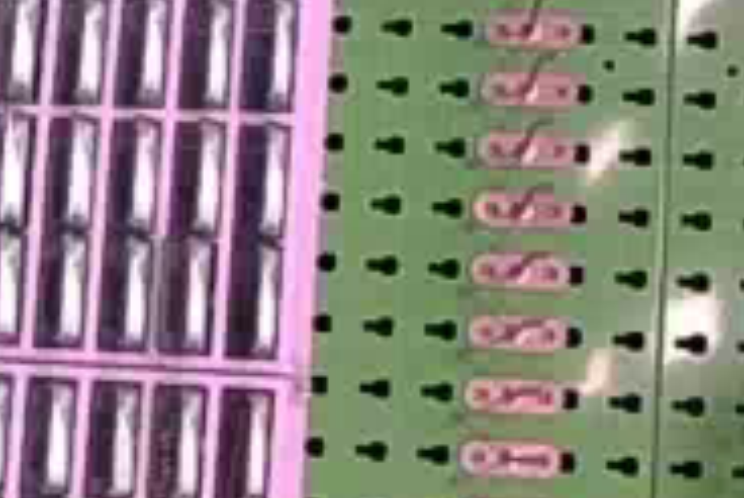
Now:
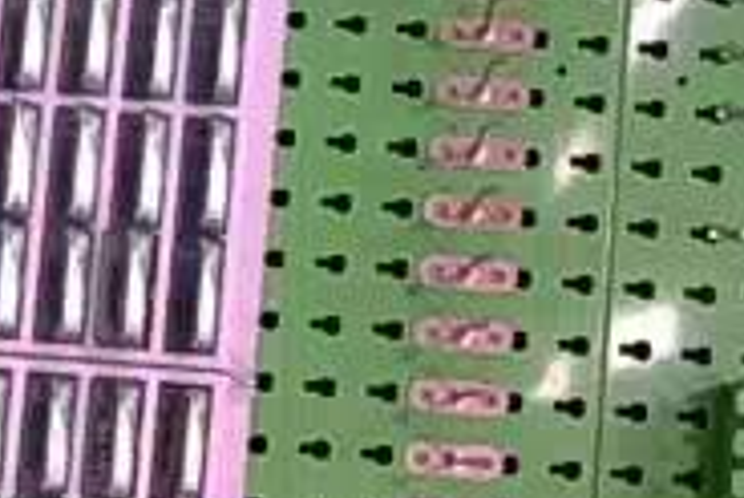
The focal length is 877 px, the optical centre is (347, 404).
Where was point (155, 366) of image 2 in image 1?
[218, 372]
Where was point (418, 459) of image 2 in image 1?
[474, 458]
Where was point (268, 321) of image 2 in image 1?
[322, 325]
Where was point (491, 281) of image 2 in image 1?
[543, 278]
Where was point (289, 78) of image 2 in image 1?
[336, 83]
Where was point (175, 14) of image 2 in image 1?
[228, 24]
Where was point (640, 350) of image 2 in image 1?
[697, 343]
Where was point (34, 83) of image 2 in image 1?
[91, 97]
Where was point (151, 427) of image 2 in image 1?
[215, 432]
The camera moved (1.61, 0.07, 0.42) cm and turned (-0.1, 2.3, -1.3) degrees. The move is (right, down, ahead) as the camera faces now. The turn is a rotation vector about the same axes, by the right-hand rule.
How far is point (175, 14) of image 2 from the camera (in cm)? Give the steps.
Same point in image 1: (228, 24)
Lens distortion: small
Corrected for the turn = (228, 24) rotated by (0.1, -2.3, 1.3) degrees = (201, 17)
Disparity in x = 201 - 175 = 26 px
Pixels from centre = 201 - 347 = -146 px
Depth = (focal length * move right - pixels from centre * move ahead) / disparity = (877 * 1.61 - (-146) * 0.42) / 26 = (1411.97 - (-61.32)) / 26 = 1473.29 / 26 = 56.7 cm
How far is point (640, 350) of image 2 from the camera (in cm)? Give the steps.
Same point in image 1: (697, 343)
Lens distortion: small
Corrected for the turn = (697, 343) rotated by (0.1, -2.3, 1.3) degrees = (658, 350)
Disparity in x = 658 - 640 = 18 px
Pixels from centre = 658 - 347 = 311 px
Depth = (focal length * move right - pixels from centre * move ahead) / disparity = (877 * 1.61 - 311 * 0.42) / 18 = (1411.97 - 130.62) / 18 = 1281.35 / 18 = 71.2 cm
